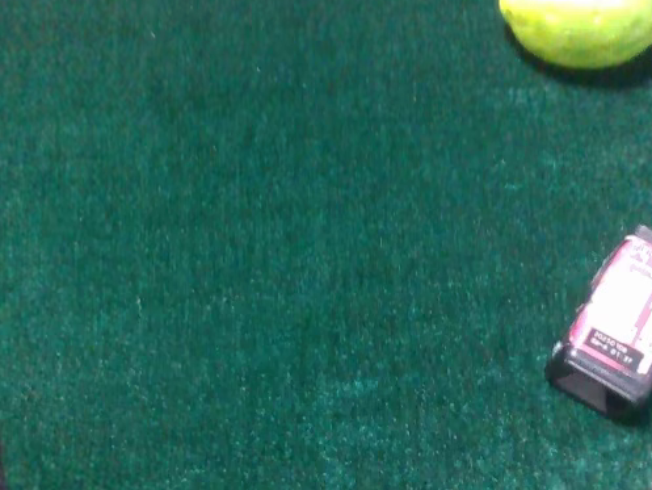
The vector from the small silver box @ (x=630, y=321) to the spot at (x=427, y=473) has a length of 5 inches.
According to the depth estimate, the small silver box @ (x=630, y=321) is 14 inches from the camera.
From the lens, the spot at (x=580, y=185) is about 17 inches away.
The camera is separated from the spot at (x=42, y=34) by 18 inches.
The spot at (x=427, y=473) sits 15 inches from the camera.
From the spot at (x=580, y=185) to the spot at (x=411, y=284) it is 4 inches.
